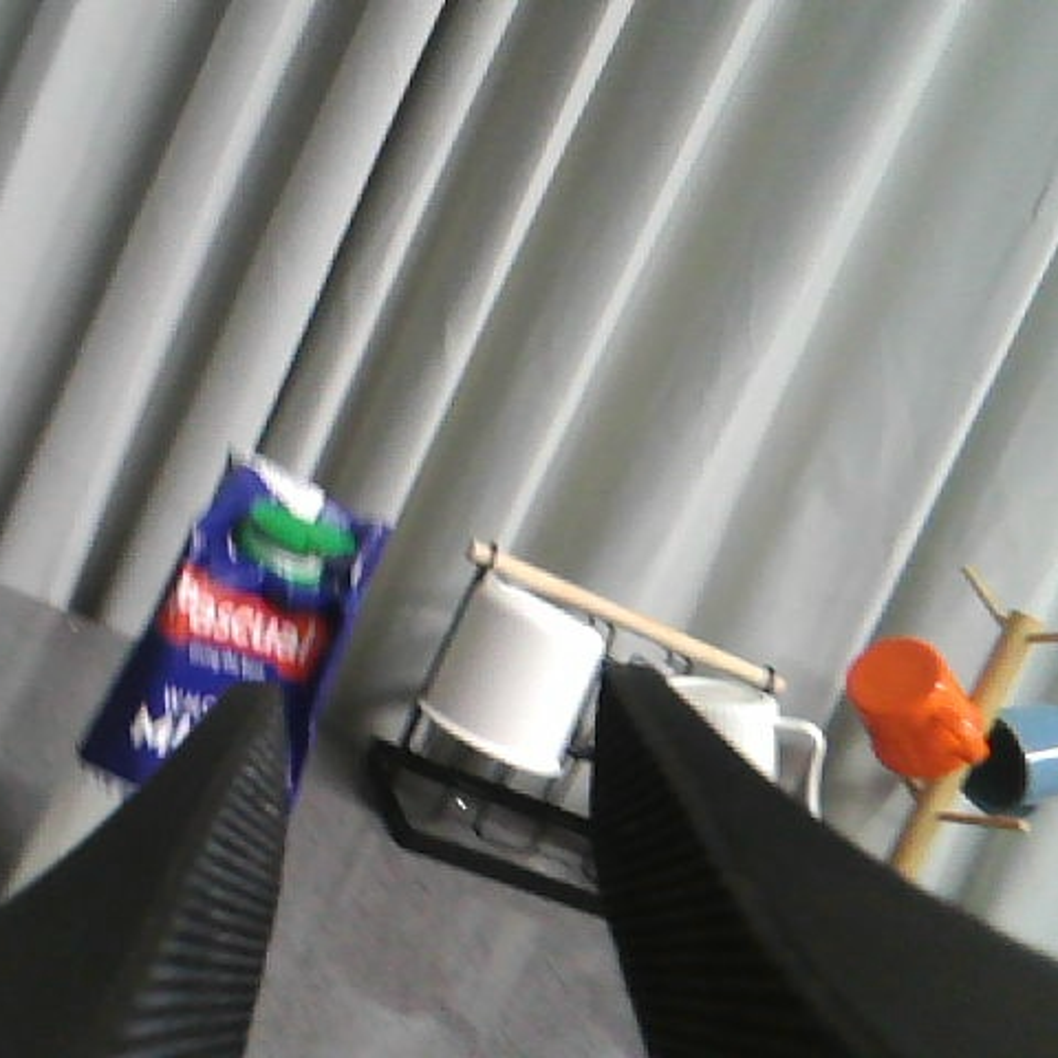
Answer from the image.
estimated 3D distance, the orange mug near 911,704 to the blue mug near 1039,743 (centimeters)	10.7
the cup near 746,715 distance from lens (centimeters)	67.1
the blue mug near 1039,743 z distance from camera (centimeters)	77.0
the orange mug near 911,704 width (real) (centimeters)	6.7
